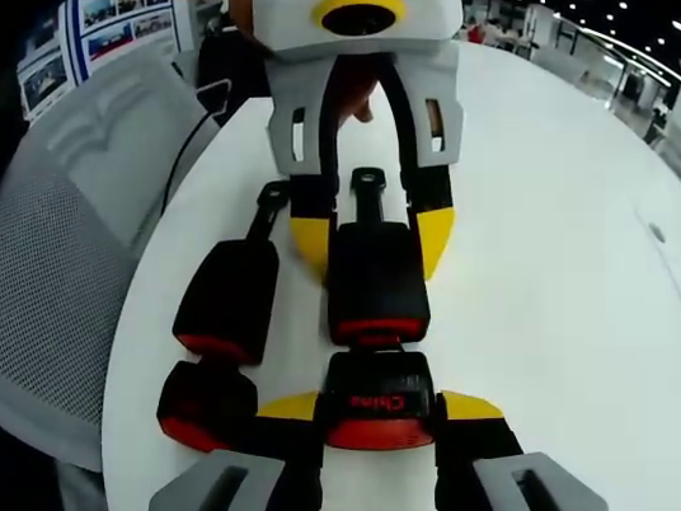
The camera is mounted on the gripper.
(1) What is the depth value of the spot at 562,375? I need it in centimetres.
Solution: 11.9 centimetres
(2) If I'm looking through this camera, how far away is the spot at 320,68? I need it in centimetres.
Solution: 10.2 centimetres
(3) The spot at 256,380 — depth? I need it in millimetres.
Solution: 141 millimetres
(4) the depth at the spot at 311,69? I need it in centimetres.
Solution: 10.3 centimetres
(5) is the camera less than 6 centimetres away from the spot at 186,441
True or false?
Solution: False
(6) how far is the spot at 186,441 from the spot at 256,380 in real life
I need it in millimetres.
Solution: 58 millimetres
